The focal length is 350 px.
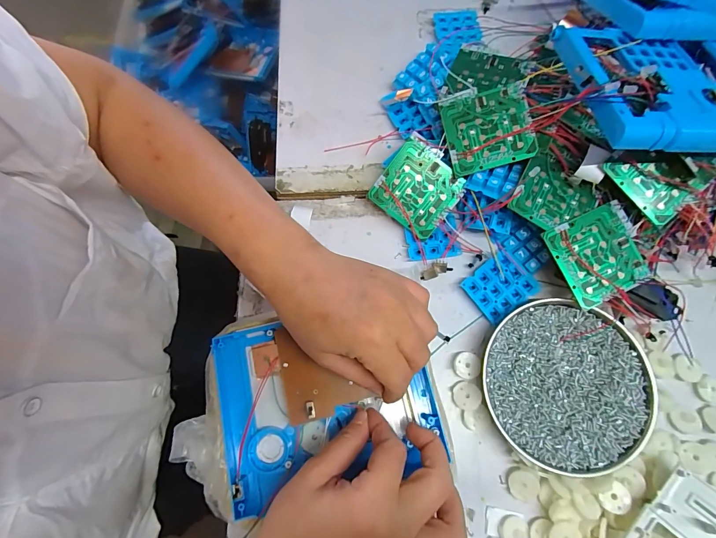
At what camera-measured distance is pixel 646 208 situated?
0.294 metres

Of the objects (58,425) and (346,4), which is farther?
(346,4)

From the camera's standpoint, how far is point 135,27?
0.804 m

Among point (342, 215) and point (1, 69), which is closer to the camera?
point (1, 69)

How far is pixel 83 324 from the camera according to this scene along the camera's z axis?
9.44 inches

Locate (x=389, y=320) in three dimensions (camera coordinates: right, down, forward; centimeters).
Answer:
(2.0, 3.3, 22.4)

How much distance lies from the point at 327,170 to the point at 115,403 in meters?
0.267

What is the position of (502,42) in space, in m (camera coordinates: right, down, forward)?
(0.140, -0.220, 0.343)

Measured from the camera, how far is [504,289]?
0.330m

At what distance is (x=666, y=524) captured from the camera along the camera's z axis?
262mm

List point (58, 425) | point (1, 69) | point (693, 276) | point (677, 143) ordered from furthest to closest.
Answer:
point (693, 276)
point (677, 143)
point (58, 425)
point (1, 69)

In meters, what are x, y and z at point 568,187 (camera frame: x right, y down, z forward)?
(0.186, -0.072, 0.312)

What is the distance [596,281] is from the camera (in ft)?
0.968

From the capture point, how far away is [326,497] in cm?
20.6

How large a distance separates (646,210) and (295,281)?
0.295 meters

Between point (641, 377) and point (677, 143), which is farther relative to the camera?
point (641, 377)

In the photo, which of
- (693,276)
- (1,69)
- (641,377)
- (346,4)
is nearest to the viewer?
(1,69)

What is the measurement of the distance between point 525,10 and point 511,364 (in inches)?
16.40

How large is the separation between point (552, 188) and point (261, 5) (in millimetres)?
775

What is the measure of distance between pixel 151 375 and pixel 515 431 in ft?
0.988

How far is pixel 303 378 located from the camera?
281mm

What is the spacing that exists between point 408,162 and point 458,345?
6.94 inches

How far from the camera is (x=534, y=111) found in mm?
305
